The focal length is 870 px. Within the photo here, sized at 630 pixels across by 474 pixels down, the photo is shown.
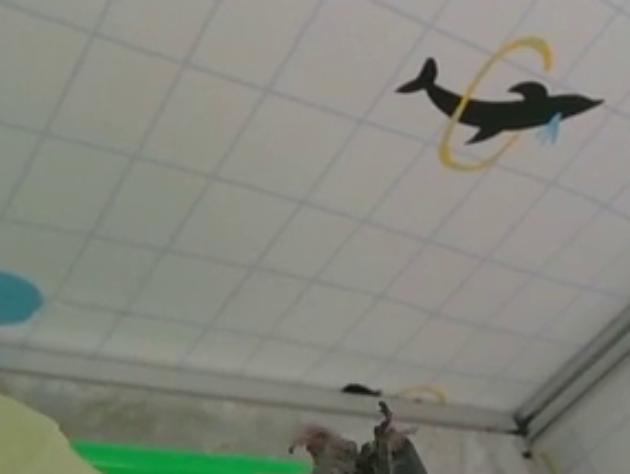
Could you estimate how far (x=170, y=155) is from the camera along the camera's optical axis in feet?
2.026

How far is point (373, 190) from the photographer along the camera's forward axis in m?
0.696

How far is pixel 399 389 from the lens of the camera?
3.009 feet

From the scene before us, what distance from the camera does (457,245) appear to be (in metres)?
0.771

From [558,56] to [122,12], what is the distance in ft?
1.062

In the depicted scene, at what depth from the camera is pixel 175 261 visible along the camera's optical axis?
69.6 cm

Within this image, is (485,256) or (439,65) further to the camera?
(485,256)

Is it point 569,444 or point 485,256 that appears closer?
point 485,256

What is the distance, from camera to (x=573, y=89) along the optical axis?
2.199 ft

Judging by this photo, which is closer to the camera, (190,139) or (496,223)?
(190,139)

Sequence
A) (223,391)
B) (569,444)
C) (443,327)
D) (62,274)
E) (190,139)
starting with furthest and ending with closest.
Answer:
(569,444) → (443,327) → (223,391) → (62,274) → (190,139)

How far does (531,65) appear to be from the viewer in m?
0.643

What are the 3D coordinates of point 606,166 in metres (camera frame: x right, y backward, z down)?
(0.258, -0.749, -0.062)

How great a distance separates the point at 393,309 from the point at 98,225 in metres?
0.298

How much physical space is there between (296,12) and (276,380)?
0.401m

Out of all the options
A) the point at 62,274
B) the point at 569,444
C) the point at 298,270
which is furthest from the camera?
the point at 569,444

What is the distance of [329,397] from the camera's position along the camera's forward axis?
862mm

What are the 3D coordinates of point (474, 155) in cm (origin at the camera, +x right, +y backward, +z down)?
(13.0, -69.6, -6.6)

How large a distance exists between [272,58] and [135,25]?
94 mm

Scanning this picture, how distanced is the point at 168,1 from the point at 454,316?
1.483 feet

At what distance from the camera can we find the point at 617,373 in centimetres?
94.6

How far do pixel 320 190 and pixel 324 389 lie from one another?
26.8cm

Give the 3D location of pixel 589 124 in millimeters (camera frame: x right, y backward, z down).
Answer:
(228, -704, -93)
